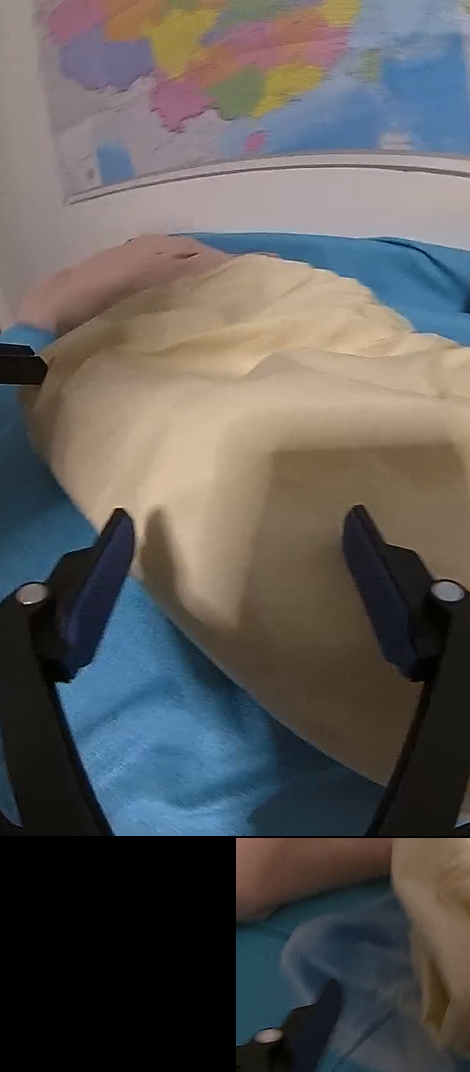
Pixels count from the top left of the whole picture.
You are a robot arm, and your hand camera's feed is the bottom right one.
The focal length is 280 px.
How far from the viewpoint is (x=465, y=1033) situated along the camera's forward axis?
0.123 meters

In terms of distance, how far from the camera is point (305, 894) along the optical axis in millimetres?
210

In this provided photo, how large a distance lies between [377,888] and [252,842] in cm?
10.9

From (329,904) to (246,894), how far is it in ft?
0.215

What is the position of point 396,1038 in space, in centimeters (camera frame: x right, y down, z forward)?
(2.3, 4.9, 15.4)

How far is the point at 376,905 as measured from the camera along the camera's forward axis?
209 mm

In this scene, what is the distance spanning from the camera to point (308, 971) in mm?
180

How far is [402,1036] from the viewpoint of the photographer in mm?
154

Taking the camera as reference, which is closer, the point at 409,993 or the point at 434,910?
the point at 434,910

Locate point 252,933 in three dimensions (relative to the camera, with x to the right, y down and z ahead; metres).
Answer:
(-0.076, -0.014, 0.196)

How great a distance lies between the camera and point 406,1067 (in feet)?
0.472

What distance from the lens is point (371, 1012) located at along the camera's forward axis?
0.163 meters

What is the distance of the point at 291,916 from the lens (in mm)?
205

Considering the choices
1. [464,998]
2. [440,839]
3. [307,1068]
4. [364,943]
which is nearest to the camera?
[307,1068]

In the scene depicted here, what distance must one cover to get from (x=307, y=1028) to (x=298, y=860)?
14.8 centimetres

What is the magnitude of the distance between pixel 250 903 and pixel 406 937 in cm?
11.8
